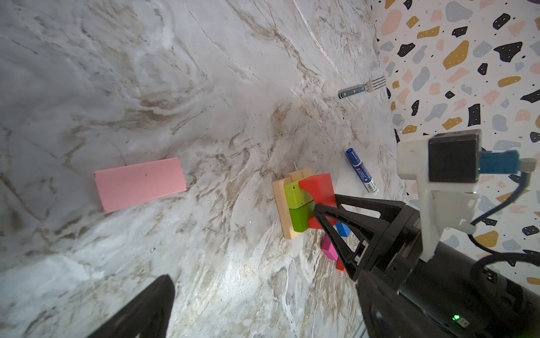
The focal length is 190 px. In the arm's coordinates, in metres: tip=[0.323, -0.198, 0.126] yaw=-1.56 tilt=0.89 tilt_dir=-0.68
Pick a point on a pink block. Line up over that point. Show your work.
Pink block: at (139, 182)
Spot straight below the gripper: (189, 252)
Error right in the picture ≈ -0.047 m
Error up in the picture ≈ 0.058 m
Picture right, in the arm's axes = (cos(yaw), sin(yaw)) = (cos(-1.56), sin(-1.56)) = (0.011, -1.000)
Picture up, in the arm's axes = (-sin(yaw), cos(yaw)) = (1.000, 0.011)
Move = error right * picture right + error up * picture up = -0.047 * (0.011, -1.000) + 0.058 * (1.000, 0.011) = (0.057, 0.048) m
New position = tip + move = (0.323, -0.198) + (0.057, 0.048) = (0.380, -0.150) m
Length of the move = sqrt(0.057^2 + 0.048^2) = 0.075 m
Lined up to begin with (within 0.02 m)? 0.075 >= 0.02, so no
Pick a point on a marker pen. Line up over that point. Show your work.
Marker pen: at (362, 171)
Spot straight below the gripper: (189, 252)
Error right in the picture ≈ 0.338 m
Error up in the picture ≈ 0.115 m
Picture right, in the arm's axes = (cos(yaw), sin(yaw)) = (cos(-1.56), sin(-1.56)) = (0.011, -1.000)
Picture up, in the arm's axes = (-sin(yaw), cos(yaw)) = (1.000, 0.011)
Move = error right * picture right + error up * picture up = 0.338 * (0.011, -1.000) + 0.115 * (1.000, 0.011) = (0.119, -0.337) m
New position = tip + move = (0.323, -0.198) + (0.119, -0.337) = (0.442, -0.535) m
Length of the move = sqrt(0.119^2 + (-0.337)^2) = 0.357 m
Lined up to begin with (within 0.02 m)? 0.357 >= 0.02, so no
